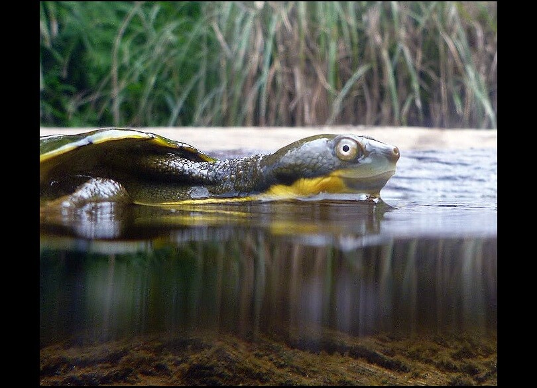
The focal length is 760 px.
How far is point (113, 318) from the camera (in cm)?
26.7
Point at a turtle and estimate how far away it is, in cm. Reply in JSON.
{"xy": [201, 170], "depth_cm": 36.2}
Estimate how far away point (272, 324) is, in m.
0.271
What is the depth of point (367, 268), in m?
0.253
